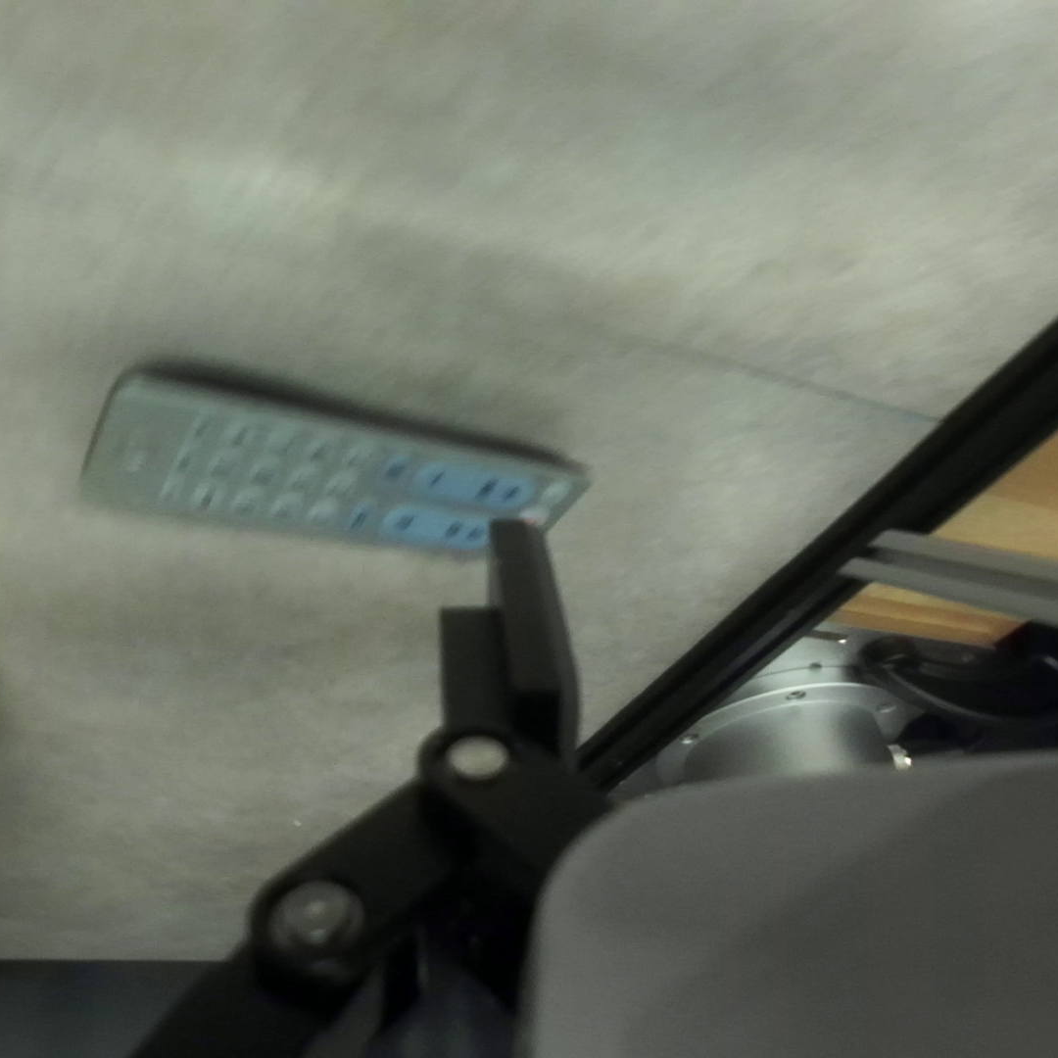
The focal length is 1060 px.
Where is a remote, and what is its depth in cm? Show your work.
Pixel: (304, 461)
Edges: (96, 425), (566, 509)
Size in the image = sqrt((566 - 96)^2 + (509 - 425)^2) = 477 px
True size: about 14.9 cm
Depth = focal length * true size / size in the image = 1060 * 14.9 / 477 = 33.1 cm
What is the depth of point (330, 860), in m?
0.104
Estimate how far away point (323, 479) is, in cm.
31.2
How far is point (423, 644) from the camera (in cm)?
44.3
